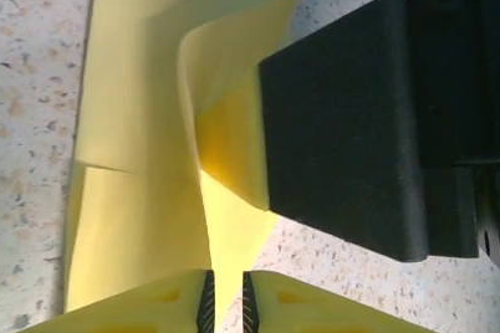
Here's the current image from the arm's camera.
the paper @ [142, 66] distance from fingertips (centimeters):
8
